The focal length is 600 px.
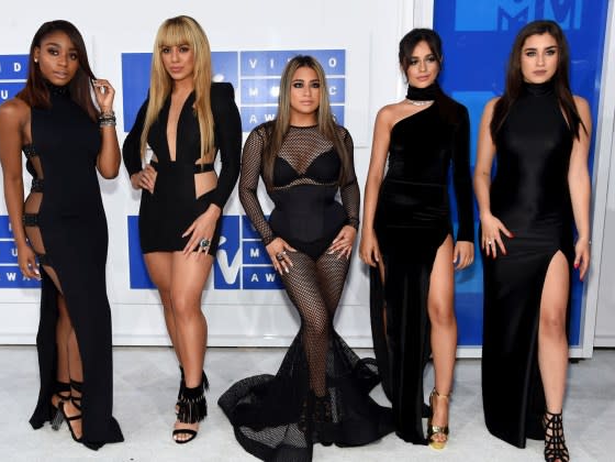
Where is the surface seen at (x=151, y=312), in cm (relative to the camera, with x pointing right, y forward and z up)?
(-104, 393, -54)

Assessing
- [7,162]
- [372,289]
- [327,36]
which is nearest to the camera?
[7,162]

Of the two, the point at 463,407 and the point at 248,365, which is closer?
the point at 463,407

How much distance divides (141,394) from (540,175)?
7.52 feet

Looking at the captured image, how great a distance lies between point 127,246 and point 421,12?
230cm

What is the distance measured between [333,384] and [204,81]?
1.49 m

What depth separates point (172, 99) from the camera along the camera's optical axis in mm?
2679

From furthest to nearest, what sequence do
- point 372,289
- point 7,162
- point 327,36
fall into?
1. point 327,36
2. point 372,289
3. point 7,162

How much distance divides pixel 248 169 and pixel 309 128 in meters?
0.33

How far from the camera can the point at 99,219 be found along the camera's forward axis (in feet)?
8.52

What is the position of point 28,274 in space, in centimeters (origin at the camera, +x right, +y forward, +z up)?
(-120, 253, -19)

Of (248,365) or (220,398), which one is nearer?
(220,398)

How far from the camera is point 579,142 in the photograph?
97.8 inches

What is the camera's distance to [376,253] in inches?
108

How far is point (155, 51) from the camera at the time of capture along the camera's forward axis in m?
2.59

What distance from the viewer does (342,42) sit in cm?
360

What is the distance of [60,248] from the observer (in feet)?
8.15

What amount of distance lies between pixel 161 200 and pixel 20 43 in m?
1.80

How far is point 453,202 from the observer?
3.61m

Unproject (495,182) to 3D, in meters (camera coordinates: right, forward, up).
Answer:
(0.84, 2.68, 0.22)

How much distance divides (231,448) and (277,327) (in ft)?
4.28

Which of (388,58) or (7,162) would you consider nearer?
(7,162)

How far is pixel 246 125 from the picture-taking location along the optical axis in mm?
3738
